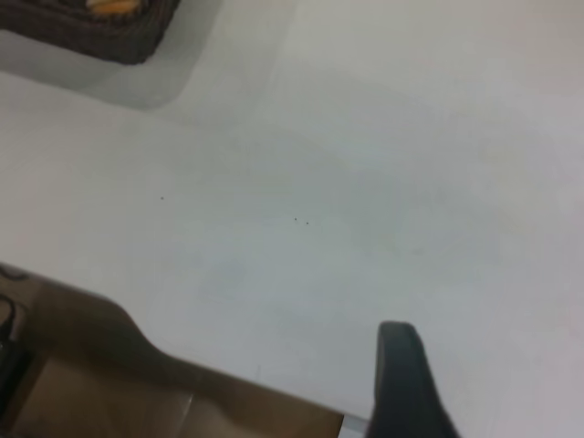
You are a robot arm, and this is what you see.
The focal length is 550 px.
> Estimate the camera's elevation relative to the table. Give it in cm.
41.0 cm
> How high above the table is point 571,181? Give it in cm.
0.0 cm
